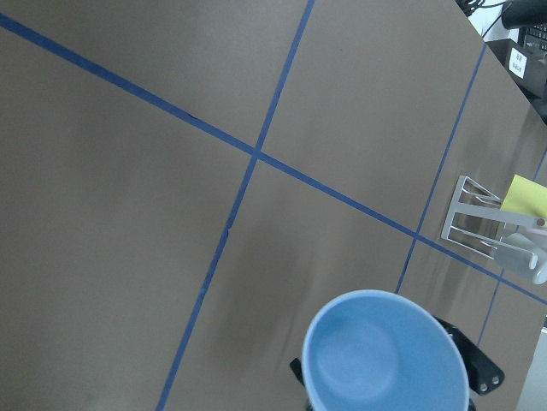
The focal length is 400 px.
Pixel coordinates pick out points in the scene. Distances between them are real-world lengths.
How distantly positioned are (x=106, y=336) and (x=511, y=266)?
722 mm

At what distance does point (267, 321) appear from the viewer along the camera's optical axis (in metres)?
0.57

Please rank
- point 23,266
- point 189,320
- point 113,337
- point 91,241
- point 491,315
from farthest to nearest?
point 491,315
point 189,320
point 113,337
point 91,241
point 23,266

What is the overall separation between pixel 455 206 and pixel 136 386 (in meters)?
0.65

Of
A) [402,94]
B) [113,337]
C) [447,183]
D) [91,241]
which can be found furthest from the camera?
[447,183]

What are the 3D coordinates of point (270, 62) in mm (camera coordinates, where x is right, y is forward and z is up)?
(-4, 497, 181)

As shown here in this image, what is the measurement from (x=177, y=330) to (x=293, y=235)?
0.20 meters

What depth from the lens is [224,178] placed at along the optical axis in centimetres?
48.9

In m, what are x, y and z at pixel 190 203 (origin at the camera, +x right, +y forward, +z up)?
(-0.099, 0.468, 0.005)

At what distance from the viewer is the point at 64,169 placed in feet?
1.26

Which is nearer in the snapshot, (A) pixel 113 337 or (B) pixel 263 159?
(A) pixel 113 337

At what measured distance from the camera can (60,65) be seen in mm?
368

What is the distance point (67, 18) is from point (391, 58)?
0.46m

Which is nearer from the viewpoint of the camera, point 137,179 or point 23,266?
point 23,266

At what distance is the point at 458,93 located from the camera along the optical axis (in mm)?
745

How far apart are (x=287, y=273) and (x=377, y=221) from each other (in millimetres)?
197

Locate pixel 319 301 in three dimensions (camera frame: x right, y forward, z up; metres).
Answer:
(0.071, 0.626, -0.148)

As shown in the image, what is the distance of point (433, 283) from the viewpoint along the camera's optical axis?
2.656ft

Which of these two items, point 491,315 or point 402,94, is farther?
point 491,315

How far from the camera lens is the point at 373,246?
0.68 metres

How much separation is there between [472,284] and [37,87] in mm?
910

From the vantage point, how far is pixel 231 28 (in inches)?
18.06

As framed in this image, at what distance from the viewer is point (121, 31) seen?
392 mm
